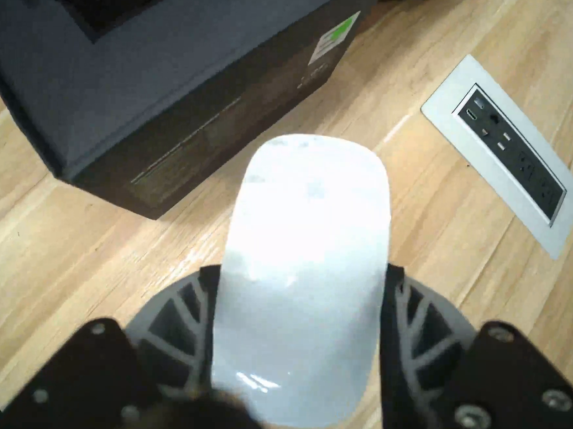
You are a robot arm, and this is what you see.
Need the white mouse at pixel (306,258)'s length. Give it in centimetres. Roughly 11.0cm.
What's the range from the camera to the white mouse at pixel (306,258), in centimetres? Depth: 10.6cm.
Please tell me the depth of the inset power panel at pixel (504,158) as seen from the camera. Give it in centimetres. Roughly 34.9cm.
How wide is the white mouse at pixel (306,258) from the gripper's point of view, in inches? Looks like 2.2in.
